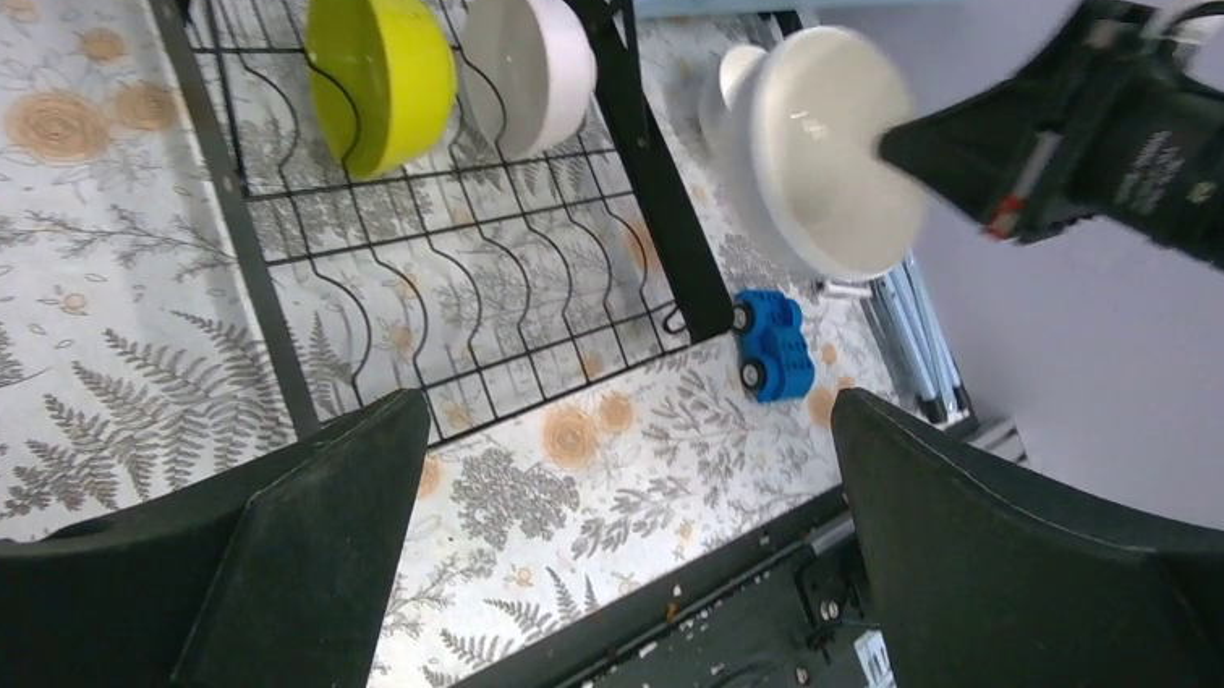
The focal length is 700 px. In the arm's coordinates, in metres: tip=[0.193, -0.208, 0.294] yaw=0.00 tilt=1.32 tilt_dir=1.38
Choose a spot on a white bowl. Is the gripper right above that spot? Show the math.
White bowl: pixel (523, 41)
Where the gripper would land: (324, 508)
Gap right in the picture ≈ 0.051 m
Gap up in the picture ≈ 0.272 m
Picture right, in the arm's axes = (cos(yaw), sin(yaw)) = (cos(0.00), sin(0.00)) = (1.000, 0.000)
Picture up, in the arm's axes = (-sin(yaw), cos(yaw)) = (0.000, 1.000)
Move = gap right · picture right + gap up · picture up = 0.051 · (1.000, 0.000) + 0.272 · (0.000, 1.000) = (0.051, 0.272) m
New position = tip + move = (0.193, -0.208) + (0.051, 0.272) = (0.244, 0.064) m
Length of the move = √(0.051² + 0.272²) = 0.277 m
Lined up (within 0.02 m)? 0.277 ≥ 0.02, so no
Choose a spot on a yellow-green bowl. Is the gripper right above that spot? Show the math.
Yellow-green bowl: pixel (376, 39)
Where the gripper would land: (324, 508)
Gap right in the picture ≈ -0.031 m (as if seen from straight overhead; perspective puts the point's pixel right of the landing spot)
Gap up in the picture ≈ 0.236 m
Picture right, in the arm's axes = (cos(yaw), sin(yaw)) = (cos(0.00), sin(0.00)) = (1.000, 0.000)
Picture up, in the arm's axes = (-sin(yaw), cos(yaw)) = (0.000, 1.000)
Move = gap right · picture right + gap up · picture up = -0.031 · (1.000, 0.000) + 0.236 · (0.000, 1.000) = (-0.031, 0.236) m
New position = tip + move = (0.193, -0.208) + (-0.031, 0.236) = (0.162, 0.028) m
Length of the move = √((-0.031)² + 0.236²) = 0.238 m
Lined up (within 0.02 m)? 0.238 ≥ 0.02, so no
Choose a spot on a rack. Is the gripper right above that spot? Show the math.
Rack: pixel (481, 279)
Where the gripper would land: (324, 508)
Gap right in the picture ≈ 0.074 m
Gap up in the picture ≈ 0.152 m
Picture right, in the arm's axes = (cos(yaw), sin(yaw)) = (cos(0.00), sin(0.00)) = (1.000, 0.000)
Picture up, in the arm's axes = (-sin(yaw), cos(yaw)) = (0.000, 1.000)
Move = gap right · picture right + gap up · picture up = 0.074 · (1.000, 0.000) + 0.152 · (0.000, 1.000) = (0.074, 0.152) m
New position = tip + move = (0.193, -0.208) + (0.074, 0.152) = (0.267, -0.056) m
Length of the move = √(0.074² + 0.152²) = 0.169 m
Lined up (within 0.02 m)? 0.169 ≥ 0.02, so no
